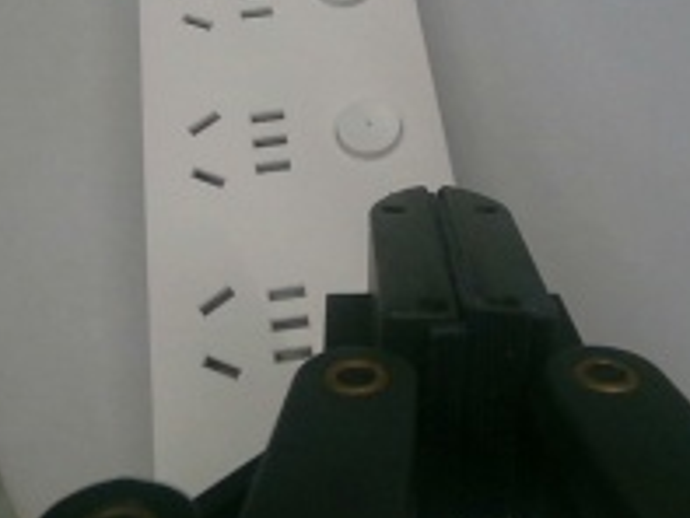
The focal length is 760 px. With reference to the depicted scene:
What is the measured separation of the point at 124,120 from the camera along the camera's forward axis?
207 millimetres

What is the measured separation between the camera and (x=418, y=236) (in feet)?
0.296

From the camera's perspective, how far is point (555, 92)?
0.683 feet

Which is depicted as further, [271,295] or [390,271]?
[271,295]

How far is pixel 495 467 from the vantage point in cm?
7.5

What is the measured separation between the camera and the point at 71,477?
17.6 cm

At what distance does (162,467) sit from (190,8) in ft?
0.350

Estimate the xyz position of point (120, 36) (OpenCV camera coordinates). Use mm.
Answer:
(-65, -65, 217)

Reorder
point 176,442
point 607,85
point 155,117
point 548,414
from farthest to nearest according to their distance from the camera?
point 607,85 → point 155,117 → point 176,442 → point 548,414

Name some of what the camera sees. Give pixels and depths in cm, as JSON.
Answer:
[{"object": "strip", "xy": [264, 134], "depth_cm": 17.0}]

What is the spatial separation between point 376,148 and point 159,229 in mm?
50

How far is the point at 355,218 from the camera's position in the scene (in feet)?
0.535

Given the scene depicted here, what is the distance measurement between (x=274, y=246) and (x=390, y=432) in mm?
102

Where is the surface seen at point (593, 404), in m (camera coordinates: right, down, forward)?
(0.021, 0.012, 0.064)

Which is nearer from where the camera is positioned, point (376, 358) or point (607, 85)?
point (376, 358)

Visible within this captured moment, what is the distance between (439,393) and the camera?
0.241 feet

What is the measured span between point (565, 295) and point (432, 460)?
12.3 centimetres

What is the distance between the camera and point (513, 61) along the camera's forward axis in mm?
212
